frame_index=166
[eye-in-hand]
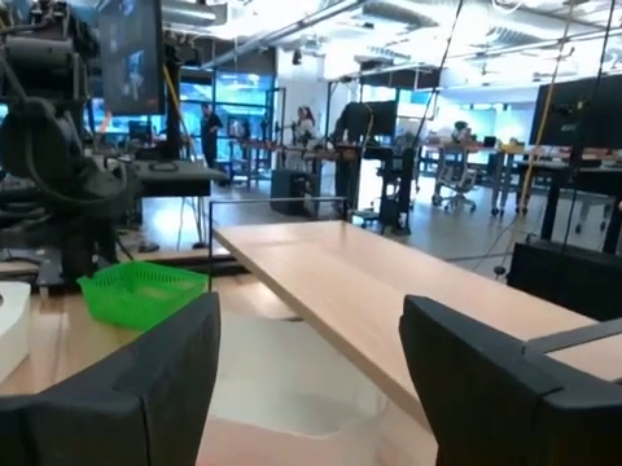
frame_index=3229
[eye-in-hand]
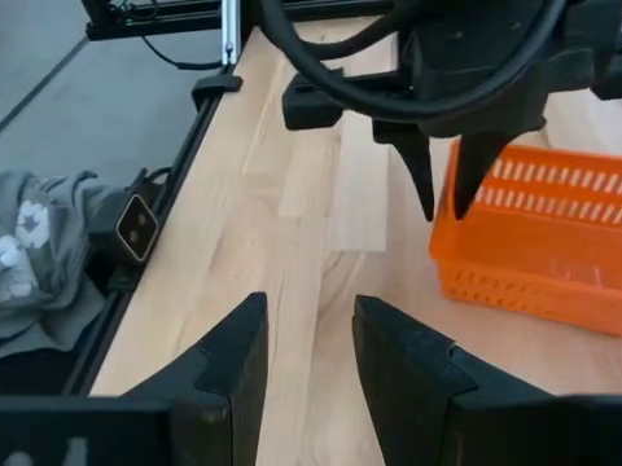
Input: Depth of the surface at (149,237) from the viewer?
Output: about 342 millimeters
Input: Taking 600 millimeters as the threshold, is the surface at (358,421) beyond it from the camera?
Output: no
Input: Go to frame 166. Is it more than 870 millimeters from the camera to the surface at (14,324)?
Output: no
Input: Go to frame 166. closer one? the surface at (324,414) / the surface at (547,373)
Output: the surface at (547,373)
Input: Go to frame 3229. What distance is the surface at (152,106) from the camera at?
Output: about 2065 millimeters
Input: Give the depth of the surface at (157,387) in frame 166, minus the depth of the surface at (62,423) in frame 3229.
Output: 28 millimeters
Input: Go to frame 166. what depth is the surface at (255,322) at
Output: about 457 millimeters
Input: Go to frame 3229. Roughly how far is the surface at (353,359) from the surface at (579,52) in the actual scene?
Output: about 201 millimeters
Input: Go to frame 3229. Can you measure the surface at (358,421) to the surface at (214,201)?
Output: about 228 millimeters
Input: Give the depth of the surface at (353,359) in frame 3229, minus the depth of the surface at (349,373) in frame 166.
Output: -223 millimeters
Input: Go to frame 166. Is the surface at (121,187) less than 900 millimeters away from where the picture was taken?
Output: yes
